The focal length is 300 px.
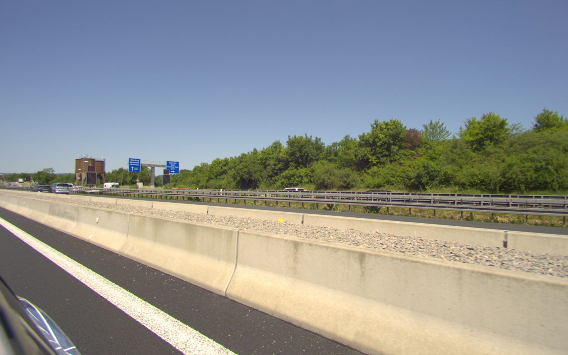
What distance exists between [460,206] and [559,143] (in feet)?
93.1

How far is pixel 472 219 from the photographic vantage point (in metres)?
15.6

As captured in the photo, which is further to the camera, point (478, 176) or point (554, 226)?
point (478, 176)

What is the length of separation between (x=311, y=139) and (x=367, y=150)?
56.9ft

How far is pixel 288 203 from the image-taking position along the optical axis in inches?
1031

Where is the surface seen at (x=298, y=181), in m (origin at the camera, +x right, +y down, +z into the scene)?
(3.71, 0.95, 59.30)

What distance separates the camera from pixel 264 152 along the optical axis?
7316cm

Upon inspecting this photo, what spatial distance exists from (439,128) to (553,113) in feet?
44.3

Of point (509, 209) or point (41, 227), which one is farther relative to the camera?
point (509, 209)

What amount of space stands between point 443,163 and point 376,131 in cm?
1368

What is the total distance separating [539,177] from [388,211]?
23.7m

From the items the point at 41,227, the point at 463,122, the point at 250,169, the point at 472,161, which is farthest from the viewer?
the point at 250,169

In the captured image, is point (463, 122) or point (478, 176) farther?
point (463, 122)

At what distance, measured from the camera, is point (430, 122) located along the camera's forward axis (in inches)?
1779

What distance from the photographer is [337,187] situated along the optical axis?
5140 centimetres

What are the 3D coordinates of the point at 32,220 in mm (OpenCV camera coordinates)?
(-9847, 1720, 11767)

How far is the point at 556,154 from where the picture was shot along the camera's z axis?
30603mm

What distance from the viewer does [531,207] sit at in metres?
13.6

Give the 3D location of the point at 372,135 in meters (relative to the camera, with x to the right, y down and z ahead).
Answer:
(15.98, -6.88, 50.89)

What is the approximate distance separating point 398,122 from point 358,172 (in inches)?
417

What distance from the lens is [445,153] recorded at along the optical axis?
41263mm

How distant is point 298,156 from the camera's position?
198ft

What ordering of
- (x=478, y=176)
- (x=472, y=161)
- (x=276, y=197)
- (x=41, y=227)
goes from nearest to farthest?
(x=41, y=227)
(x=276, y=197)
(x=478, y=176)
(x=472, y=161)
